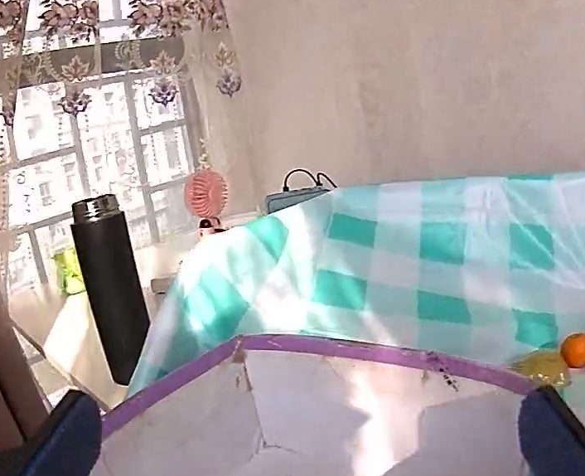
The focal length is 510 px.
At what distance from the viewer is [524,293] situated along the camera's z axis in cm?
56.4

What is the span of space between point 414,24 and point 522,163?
41.8 centimetres

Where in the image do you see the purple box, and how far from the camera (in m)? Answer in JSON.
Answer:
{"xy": [381, 357], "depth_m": 0.355}

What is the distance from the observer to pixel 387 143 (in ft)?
3.596

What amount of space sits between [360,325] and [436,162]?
80.8cm

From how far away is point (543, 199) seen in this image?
576 mm

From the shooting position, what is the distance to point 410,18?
1.130 metres

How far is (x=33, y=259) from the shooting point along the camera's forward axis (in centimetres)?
111.3

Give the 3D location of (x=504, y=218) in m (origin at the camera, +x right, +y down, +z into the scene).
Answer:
(0.262, -0.025, 0.595)

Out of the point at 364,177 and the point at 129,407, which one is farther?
the point at 364,177

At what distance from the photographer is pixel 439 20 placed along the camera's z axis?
107.8cm

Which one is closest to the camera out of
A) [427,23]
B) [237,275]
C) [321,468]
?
[321,468]

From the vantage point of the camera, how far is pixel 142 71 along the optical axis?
3.833 ft

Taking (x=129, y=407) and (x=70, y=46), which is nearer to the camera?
(x=129, y=407)

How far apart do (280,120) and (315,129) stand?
4.55 inches

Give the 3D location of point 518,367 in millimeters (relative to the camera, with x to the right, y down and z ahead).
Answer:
(220, 126, 454)

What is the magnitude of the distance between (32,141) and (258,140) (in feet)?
1.829

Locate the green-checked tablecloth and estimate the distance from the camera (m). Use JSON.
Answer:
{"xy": [481, 261], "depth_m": 0.598}

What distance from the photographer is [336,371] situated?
0.380 metres
